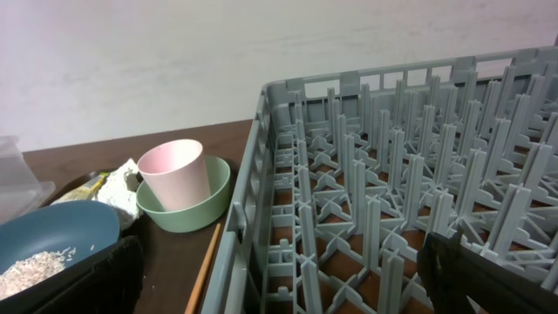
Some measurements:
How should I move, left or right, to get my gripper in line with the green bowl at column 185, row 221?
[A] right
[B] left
[B] left
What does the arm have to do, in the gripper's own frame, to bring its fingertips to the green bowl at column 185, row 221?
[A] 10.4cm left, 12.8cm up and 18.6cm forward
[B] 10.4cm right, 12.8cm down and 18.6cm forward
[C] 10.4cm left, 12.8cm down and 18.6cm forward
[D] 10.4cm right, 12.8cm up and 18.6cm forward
[C] 10.4cm left, 12.8cm down and 18.6cm forward
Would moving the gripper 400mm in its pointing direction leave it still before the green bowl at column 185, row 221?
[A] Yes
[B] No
[B] No
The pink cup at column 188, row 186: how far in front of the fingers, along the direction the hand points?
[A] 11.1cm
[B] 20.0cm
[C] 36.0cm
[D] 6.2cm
[B] 20.0cm
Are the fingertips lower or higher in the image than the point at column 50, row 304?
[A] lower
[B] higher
[B] higher
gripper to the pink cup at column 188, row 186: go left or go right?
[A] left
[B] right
[A] left
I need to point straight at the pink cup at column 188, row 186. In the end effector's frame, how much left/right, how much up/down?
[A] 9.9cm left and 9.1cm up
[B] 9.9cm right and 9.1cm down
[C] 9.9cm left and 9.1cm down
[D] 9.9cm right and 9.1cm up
[C] 9.9cm left and 9.1cm down
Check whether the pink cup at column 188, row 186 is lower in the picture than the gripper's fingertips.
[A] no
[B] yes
[A] no
